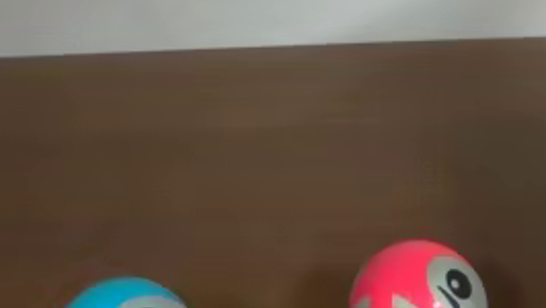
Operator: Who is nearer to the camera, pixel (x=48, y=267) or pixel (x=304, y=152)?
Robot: Pixel (x=48, y=267)
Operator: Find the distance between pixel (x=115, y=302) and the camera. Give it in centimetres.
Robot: ~26.8 cm
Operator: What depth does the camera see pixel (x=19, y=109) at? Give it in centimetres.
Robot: ~55.3 cm
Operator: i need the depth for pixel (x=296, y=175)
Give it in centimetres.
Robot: ~44.4 cm
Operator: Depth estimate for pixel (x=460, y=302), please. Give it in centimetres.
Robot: ~26.5 cm
